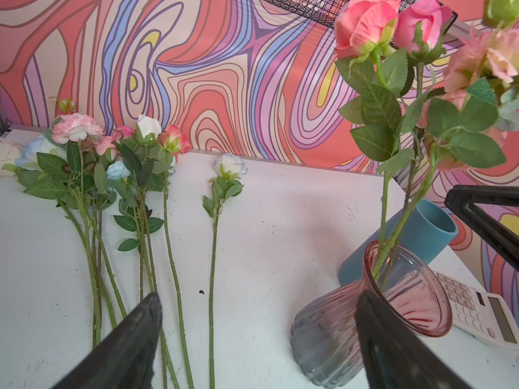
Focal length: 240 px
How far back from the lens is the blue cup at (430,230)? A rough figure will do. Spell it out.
thirty-six centimetres
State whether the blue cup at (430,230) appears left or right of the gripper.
right
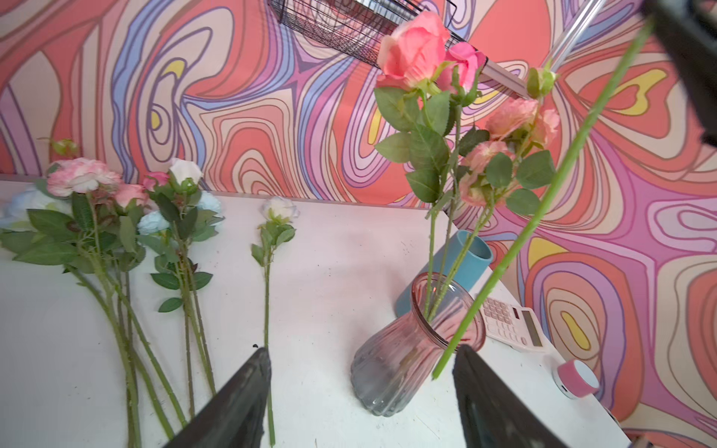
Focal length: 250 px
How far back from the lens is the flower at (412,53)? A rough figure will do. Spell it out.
twenty-four centimetres
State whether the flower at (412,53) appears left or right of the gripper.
right
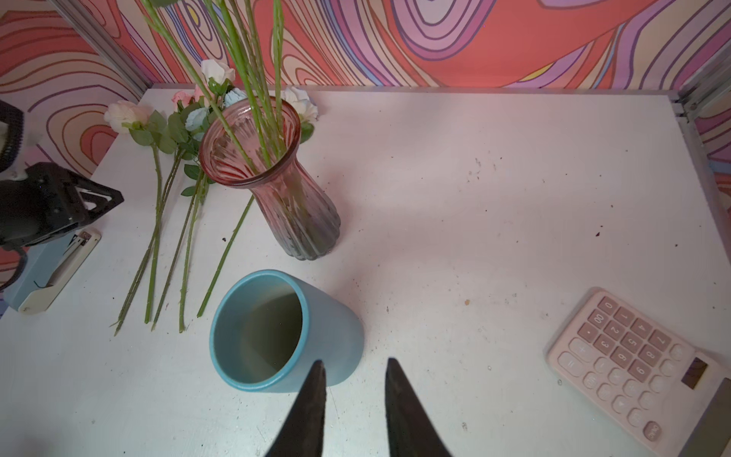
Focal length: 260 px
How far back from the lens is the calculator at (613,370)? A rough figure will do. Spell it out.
twenty-nine centimetres
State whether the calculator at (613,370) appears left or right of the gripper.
right
